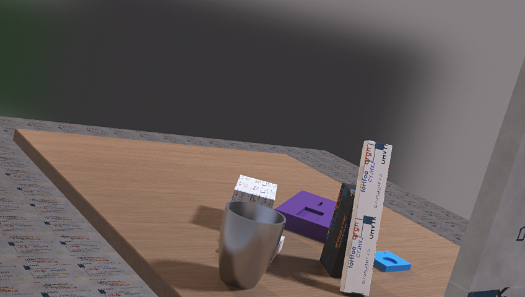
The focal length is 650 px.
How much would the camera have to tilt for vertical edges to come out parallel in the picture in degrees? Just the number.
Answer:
11
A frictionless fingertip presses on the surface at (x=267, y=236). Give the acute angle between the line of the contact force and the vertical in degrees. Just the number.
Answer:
88
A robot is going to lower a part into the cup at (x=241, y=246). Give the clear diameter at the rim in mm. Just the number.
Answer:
84
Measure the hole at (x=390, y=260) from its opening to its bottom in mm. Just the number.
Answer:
5
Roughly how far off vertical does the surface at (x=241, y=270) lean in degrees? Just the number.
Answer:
14
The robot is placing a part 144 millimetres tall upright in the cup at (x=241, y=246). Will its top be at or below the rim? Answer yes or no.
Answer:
no
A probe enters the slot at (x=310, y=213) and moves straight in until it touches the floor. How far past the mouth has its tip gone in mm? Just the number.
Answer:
7
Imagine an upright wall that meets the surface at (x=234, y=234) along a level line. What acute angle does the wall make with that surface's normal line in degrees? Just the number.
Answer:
87
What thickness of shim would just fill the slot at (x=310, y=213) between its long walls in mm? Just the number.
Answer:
42
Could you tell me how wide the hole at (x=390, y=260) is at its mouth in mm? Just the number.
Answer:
29
